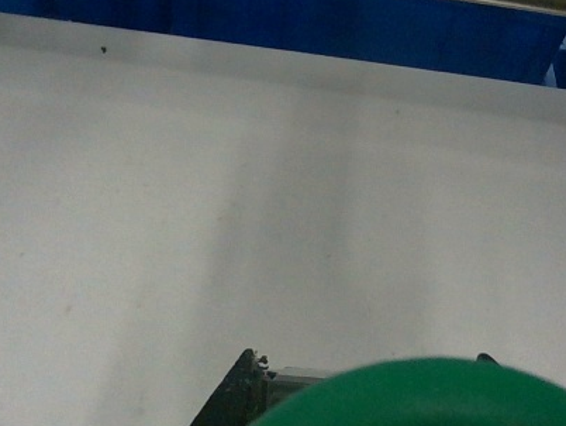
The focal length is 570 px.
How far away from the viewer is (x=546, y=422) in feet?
0.19

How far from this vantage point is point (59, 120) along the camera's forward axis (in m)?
0.35

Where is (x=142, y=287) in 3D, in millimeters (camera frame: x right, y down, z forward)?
(-70, 37, 284)

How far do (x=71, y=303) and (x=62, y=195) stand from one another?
2.78 inches

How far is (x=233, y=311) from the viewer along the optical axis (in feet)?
0.90

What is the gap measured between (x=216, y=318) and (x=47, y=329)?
0.08m

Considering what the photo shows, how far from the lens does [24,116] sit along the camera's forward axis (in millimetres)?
357

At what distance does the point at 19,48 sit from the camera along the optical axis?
1.300 feet

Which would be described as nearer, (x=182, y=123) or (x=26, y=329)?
(x=26, y=329)

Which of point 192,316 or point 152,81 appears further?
point 152,81

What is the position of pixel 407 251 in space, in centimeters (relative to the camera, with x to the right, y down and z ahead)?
(6.6, 2.1, 29.7)

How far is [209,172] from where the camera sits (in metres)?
0.33

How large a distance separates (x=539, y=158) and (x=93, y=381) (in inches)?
11.01

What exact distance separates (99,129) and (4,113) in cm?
6.1

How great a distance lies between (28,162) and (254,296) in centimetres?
15.9

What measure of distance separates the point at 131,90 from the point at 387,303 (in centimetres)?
21.5

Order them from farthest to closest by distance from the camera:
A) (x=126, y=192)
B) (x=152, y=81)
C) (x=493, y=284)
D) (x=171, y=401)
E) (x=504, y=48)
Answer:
1. (x=504, y=48)
2. (x=152, y=81)
3. (x=126, y=192)
4. (x=493, y=284)
5. (x=171, y=401)

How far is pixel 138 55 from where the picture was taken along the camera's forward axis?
1.289 feet

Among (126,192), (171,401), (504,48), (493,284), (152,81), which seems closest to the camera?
(171,401)

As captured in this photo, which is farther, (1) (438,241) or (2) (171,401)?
(1) (438,241)

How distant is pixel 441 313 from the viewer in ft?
0.90

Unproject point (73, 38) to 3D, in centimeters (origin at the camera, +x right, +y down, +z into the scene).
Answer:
(-14.4, -12.0, 40.3)

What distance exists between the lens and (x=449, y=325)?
10.65 inches
